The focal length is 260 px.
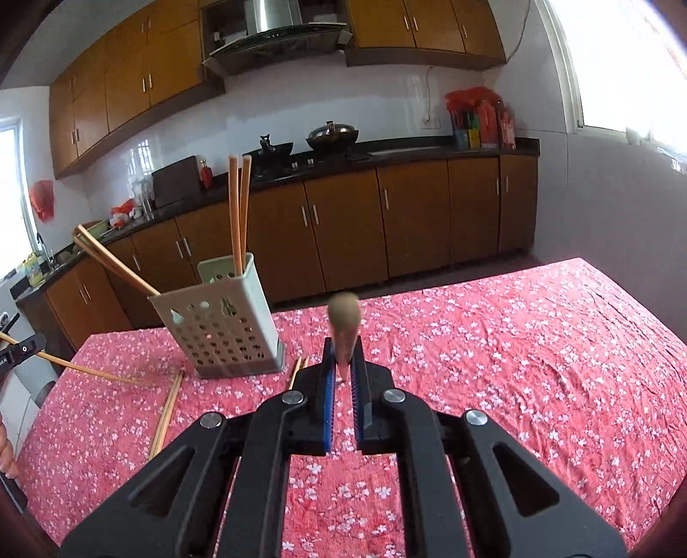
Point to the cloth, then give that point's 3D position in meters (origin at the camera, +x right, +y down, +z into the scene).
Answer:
(515,344), at (0.228, 0.086, 0.289)

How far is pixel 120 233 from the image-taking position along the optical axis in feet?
4.169

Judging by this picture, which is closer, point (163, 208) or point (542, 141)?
point (542, 141)

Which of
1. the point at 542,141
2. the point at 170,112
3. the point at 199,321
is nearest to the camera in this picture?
the point at 199,321

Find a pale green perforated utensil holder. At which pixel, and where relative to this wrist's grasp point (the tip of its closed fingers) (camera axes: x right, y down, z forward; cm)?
(223,326), offset (-13.7, 1.8, 15.0)

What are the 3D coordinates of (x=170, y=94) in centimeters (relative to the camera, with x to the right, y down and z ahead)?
(-106.2, -113.6, 106.5)

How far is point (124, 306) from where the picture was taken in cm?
145.7

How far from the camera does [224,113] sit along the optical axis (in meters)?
1.495

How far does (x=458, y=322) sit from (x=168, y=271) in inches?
63.84

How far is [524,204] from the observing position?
1444mm

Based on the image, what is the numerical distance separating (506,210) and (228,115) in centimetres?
202.1

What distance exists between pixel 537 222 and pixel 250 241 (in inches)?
75.60

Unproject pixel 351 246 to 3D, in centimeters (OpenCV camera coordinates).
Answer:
(4.7, -18.1, 147.9)

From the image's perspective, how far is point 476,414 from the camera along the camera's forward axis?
0.204 feet

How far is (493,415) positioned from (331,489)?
17.3 centimetres

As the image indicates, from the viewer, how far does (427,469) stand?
0.149 feet

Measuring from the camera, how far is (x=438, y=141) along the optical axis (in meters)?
1.740

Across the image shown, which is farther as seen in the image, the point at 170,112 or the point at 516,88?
the point at 170,112

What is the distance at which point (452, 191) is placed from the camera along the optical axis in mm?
1374
